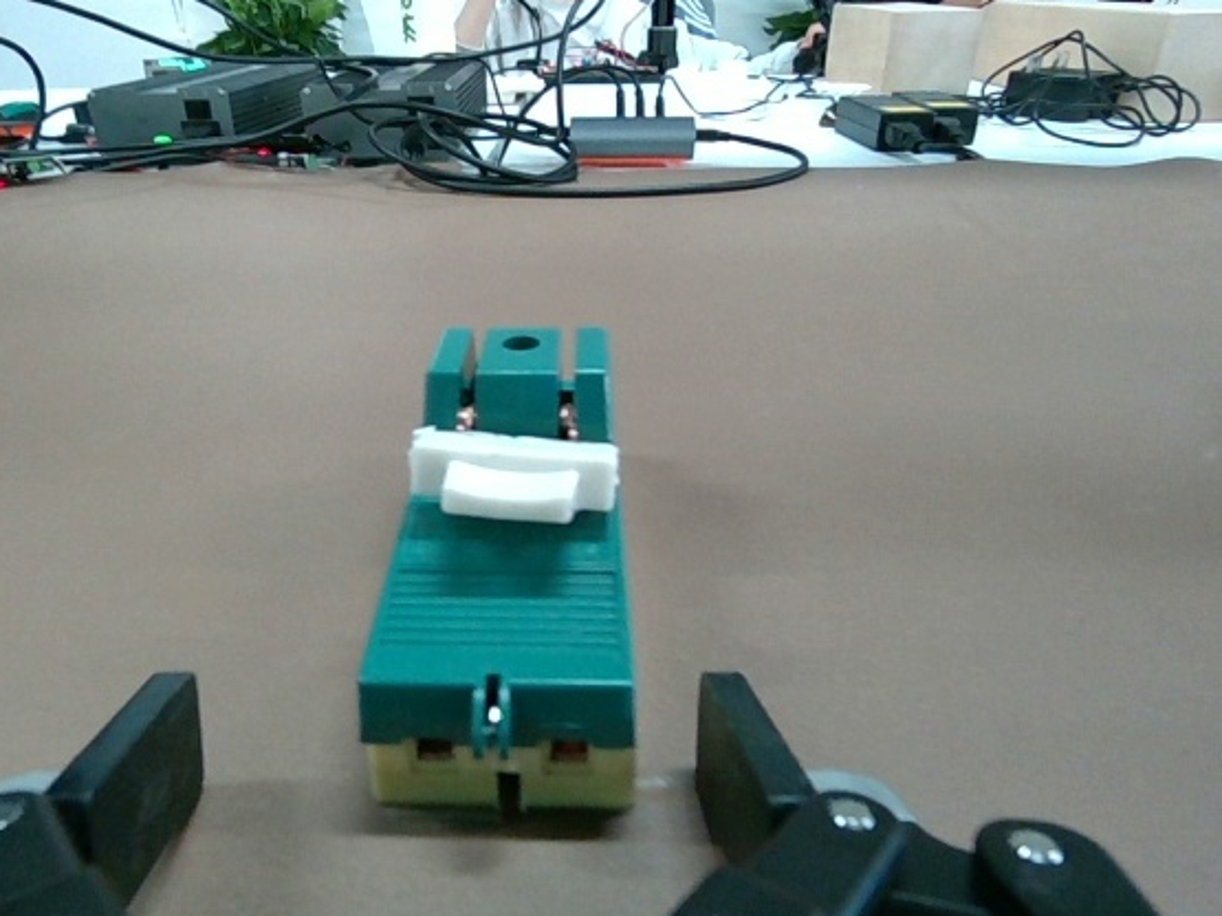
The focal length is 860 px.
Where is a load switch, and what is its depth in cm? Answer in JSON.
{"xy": [500, 578], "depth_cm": 15.0}
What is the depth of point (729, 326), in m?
0.333
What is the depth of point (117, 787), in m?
0.118
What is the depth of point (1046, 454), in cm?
24.0
